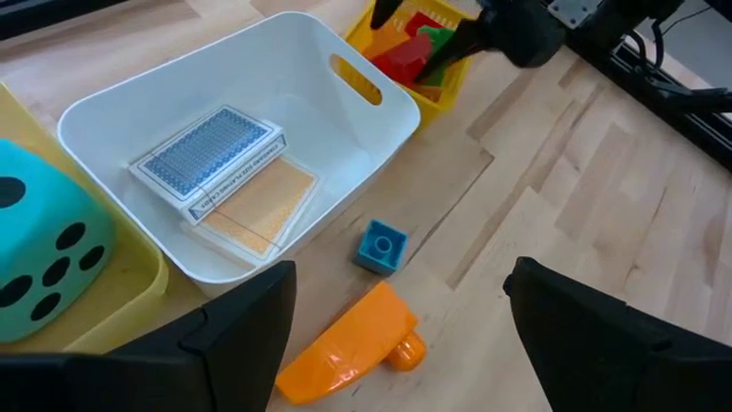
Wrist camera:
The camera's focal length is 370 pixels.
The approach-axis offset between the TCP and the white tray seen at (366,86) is 23 cm.
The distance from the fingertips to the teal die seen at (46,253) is 18 cm.
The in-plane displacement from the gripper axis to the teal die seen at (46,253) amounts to 17 cm to the left and 3 cm down.
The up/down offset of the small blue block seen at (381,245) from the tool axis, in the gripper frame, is 7 cm down.
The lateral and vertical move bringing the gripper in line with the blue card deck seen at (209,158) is 12 cm to the left and 0 cm up.
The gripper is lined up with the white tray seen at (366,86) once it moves 1 cm to the left and 5 cm up.
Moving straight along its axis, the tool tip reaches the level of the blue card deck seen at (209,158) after 15 cm.
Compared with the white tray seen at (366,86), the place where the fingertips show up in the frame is lower.
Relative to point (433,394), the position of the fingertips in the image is higher.
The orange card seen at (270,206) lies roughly 18 cm from the fingertips.
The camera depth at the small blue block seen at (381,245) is 29 cm.
